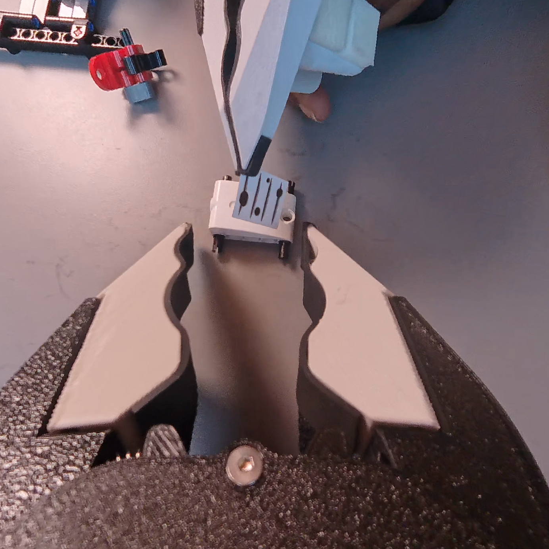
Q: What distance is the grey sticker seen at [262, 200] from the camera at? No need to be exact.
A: From where the picture was taken, the grey sticker seen at [262, 200] is about 14 cm away.
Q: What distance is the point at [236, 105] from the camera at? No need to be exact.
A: From where the picture was taken, the point at [236, 105] is about 11 cm away.
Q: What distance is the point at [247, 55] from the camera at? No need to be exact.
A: From where the picture was taken, the point at [247, 55] is about 10 cm away.
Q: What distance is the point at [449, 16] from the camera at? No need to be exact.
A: From where the picture was taken, the point at [449, 16] is about 19 cm away.
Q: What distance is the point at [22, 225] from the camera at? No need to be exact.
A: From where the picture was taken, the point at [22, 225] is about 15 cm away.
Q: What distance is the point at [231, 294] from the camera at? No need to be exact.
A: From where the picture was taken, the point at [231, 294] is about 15 cm away.
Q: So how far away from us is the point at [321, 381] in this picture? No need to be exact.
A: Looking through the camera, the point at [321, 381] is about 7 cm away.
